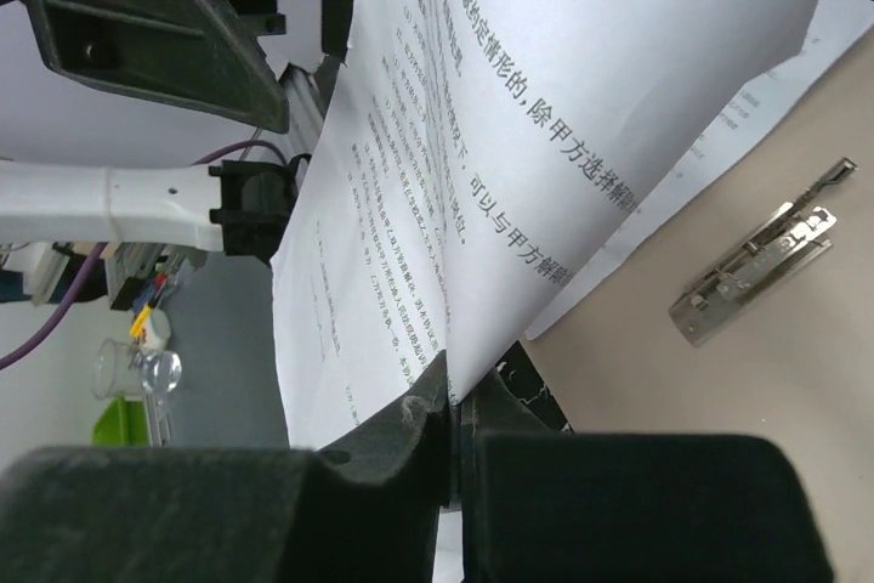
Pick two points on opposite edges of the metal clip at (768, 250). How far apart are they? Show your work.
Physical span ~ 3.3 cm
Edge pixels: (754, 231), (788, 275)
Apparent span = sqrt((788 - 754)**2 + (275 - 231)**2) = 56 px
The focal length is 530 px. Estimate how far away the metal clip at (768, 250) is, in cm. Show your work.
Distance from the camera = focal length * physical span / apparent span = 530 * 3.3 / 56 = 31.2 cm
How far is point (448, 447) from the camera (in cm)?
7.7
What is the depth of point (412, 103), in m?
0.153
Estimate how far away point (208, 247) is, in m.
0.471
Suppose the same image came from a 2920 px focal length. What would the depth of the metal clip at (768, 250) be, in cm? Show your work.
Distance from the camera = focal length * physical span / apparent span = 2920 * 3.3 / 56 = 172.1 cm
